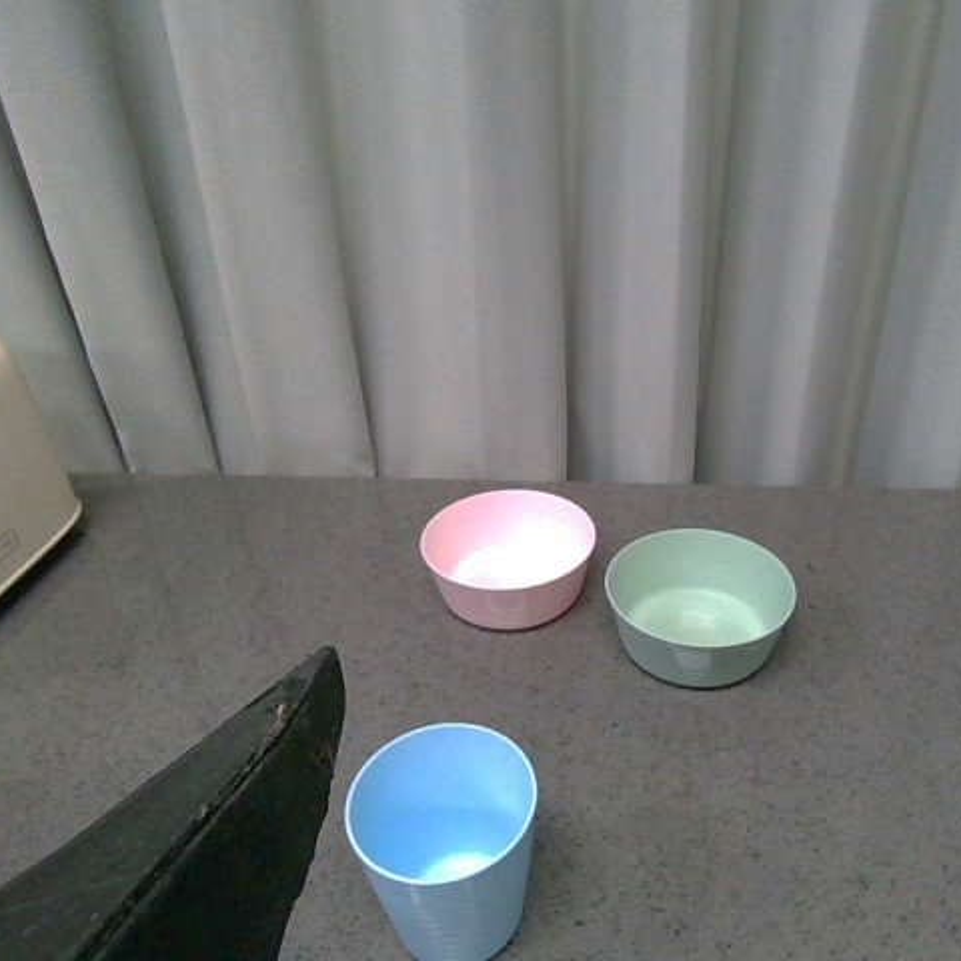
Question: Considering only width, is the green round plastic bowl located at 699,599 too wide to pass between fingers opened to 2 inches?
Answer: Yep

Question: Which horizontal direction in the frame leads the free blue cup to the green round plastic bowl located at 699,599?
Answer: Right

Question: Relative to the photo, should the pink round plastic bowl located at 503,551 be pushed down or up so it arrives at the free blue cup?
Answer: Down

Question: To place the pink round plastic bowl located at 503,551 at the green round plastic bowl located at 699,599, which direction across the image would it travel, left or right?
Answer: Right

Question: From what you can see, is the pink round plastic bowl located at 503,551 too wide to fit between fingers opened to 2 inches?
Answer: Yep

